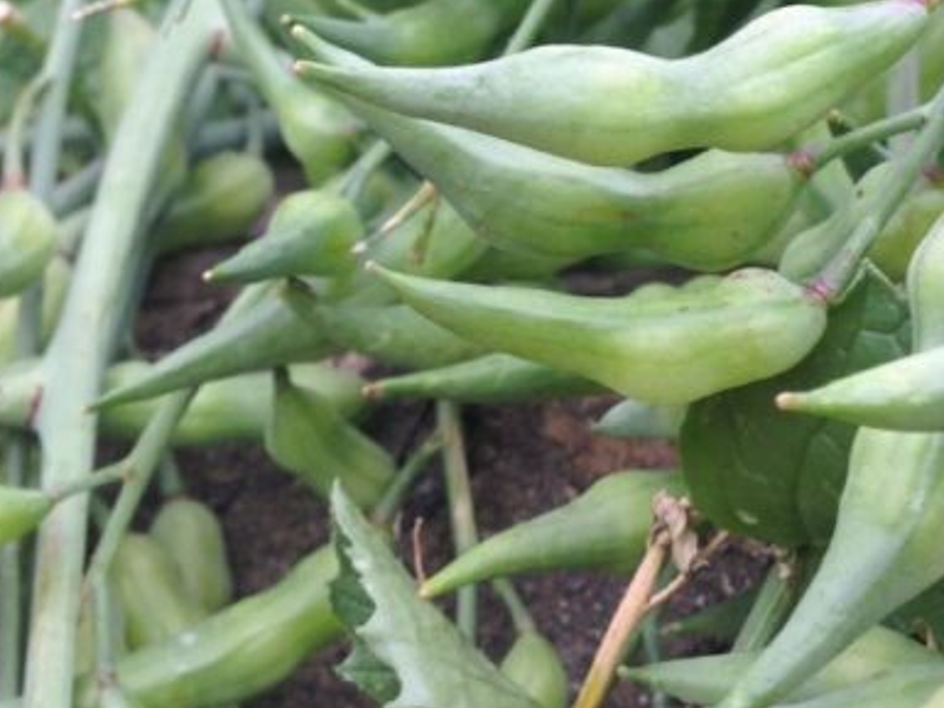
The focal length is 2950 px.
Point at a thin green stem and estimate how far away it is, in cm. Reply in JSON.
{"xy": [72, 461], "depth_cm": 27.8}
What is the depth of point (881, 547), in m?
0.213
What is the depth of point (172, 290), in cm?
33.4
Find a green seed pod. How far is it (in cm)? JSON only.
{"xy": [653, 89], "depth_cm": 22.8}
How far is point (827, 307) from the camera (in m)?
0.232
